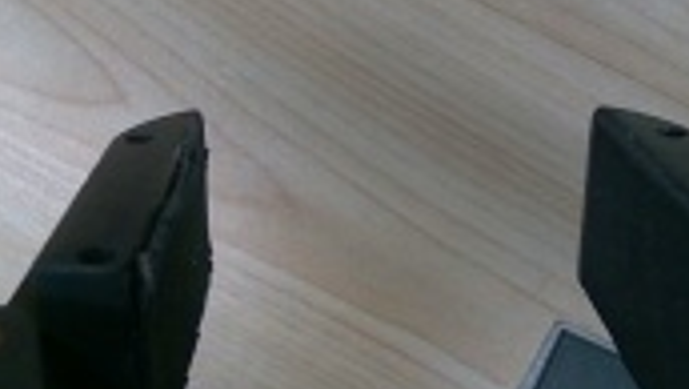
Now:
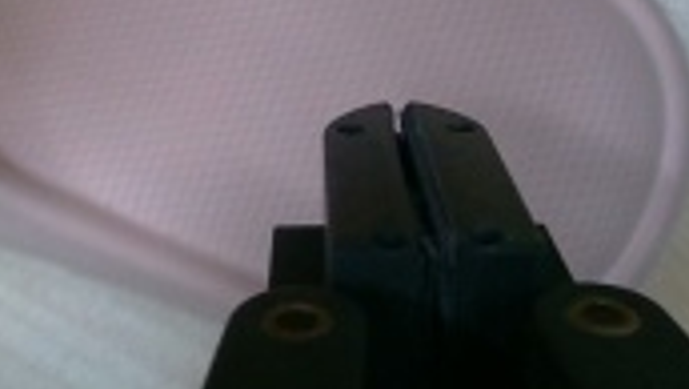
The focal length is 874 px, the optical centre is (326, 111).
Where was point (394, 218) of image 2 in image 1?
on the gripper
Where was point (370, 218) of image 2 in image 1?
on the gripper
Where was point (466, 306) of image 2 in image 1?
on the gripper
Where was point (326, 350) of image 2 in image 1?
on the gripper
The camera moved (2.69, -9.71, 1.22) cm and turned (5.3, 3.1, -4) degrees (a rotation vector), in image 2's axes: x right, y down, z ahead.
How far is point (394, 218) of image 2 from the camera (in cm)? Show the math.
In image 1: it moves with the camera, so can't triangulate
Depth ≈ 8.4 cm
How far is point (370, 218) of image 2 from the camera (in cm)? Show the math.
In image 1: it moves with the camera, so can't triangulate
Depth ≈ 8.4 cm
